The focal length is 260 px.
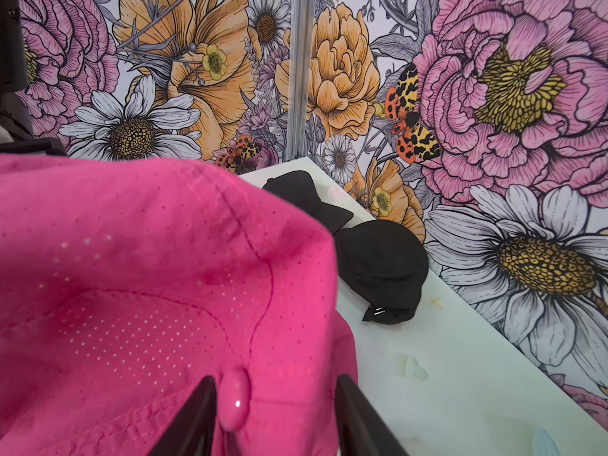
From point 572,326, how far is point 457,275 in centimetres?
14.6

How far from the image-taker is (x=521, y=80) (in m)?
0.35

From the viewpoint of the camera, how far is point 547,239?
377mm

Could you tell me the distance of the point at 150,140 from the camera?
57.3 cm

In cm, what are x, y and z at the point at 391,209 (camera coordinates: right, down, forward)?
(18.4, -3.5, 57.4)

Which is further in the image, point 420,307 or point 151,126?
point 151,126

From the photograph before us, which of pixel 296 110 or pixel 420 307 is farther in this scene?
pixel 296 110

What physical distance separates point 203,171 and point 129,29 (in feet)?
1.92

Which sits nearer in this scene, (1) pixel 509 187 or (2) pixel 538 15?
(2) pixel 538 15

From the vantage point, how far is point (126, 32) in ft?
1.48

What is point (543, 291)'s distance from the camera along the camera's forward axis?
398 millimetres

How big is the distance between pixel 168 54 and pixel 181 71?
3.6cm

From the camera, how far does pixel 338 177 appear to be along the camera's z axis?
2.268 ft

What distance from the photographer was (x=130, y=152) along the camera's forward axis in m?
0.56

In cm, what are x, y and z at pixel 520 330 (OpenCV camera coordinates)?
(34.0, 15.3, 44.1)

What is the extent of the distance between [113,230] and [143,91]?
59.6cm

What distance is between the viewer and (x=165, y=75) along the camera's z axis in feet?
1.71
